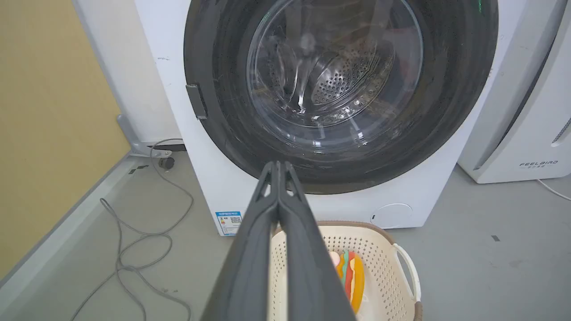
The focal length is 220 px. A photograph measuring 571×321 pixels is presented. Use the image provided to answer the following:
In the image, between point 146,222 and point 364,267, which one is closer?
point 364,267

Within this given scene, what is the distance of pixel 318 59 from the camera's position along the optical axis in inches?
15.74

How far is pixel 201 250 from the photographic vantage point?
26.24 inches

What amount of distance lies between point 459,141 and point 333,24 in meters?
0.363

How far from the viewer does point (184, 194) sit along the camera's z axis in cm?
87.4

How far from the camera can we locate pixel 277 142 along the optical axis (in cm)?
46.4

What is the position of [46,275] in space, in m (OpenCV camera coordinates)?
(-0.735, 0.381, 0.628)

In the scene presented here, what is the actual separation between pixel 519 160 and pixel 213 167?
3.199 feet

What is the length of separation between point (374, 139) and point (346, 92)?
112 mm

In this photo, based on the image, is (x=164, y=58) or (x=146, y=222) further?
(x=146, y=222)

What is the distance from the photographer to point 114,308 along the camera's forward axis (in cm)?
54.3

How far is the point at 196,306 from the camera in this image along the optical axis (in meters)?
0.536

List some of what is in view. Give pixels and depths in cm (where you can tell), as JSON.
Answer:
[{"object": "white washing machine", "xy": [213, 187], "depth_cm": 54.1}, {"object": "cream basket", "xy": [401, 256]}]

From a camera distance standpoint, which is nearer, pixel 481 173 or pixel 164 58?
pixel 164 58

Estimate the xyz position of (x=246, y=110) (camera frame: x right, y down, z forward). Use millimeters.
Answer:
(-71, -83, 422)

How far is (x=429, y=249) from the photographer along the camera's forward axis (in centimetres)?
60.4

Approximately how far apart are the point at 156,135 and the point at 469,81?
1.187 metres

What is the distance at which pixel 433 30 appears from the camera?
32.4 centimetres
